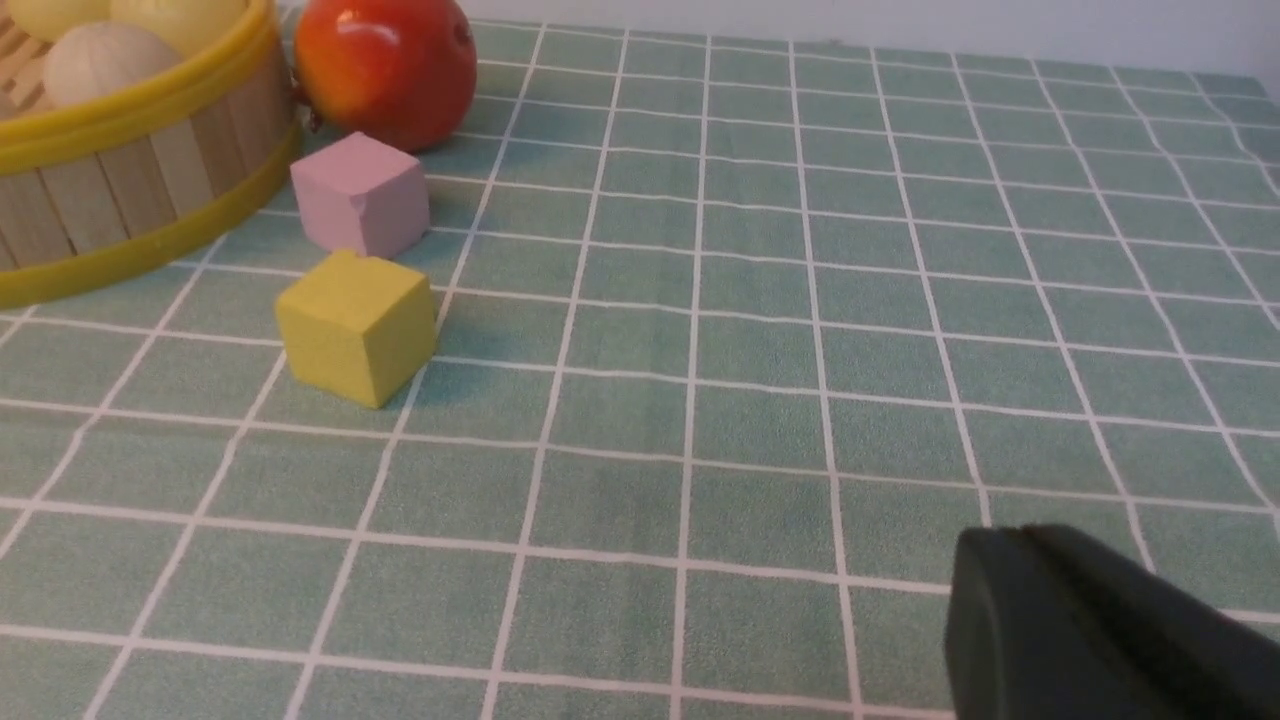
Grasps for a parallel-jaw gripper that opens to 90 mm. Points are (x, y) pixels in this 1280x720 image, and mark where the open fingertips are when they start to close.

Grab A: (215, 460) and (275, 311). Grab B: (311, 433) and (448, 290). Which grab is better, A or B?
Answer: B

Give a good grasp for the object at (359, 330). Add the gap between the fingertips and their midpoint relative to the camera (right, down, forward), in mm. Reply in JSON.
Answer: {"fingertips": [[285, 426], [441, 285]], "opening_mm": 83, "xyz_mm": [-100, -9, 315]}

